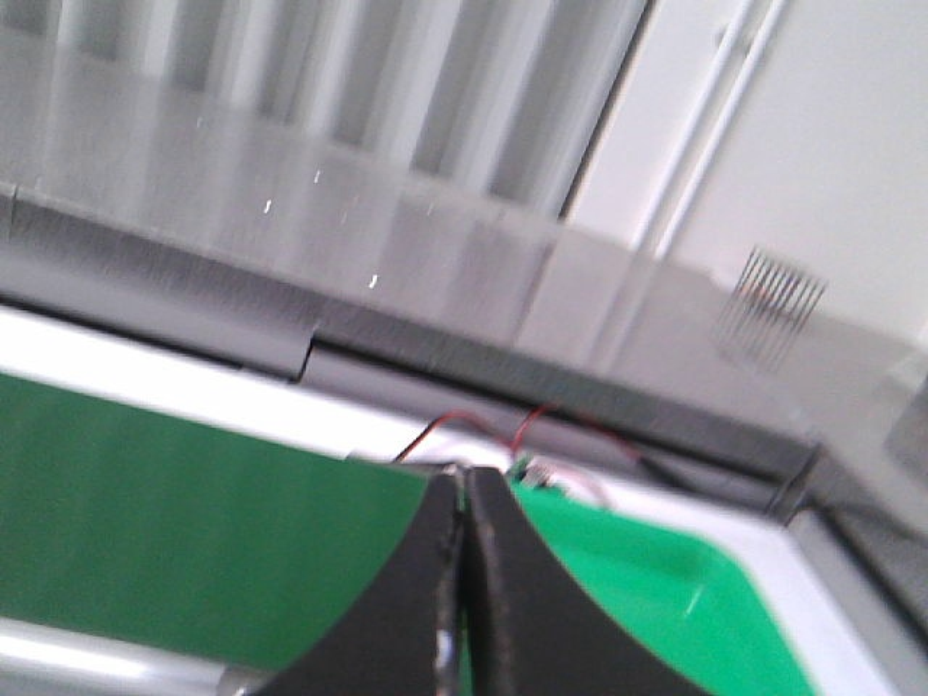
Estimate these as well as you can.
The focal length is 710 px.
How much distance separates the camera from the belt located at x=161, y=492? 33.5 cm
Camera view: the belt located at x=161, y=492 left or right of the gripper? Left
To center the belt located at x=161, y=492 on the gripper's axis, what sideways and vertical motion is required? 14.3 cm to the left, 11.7 cm down
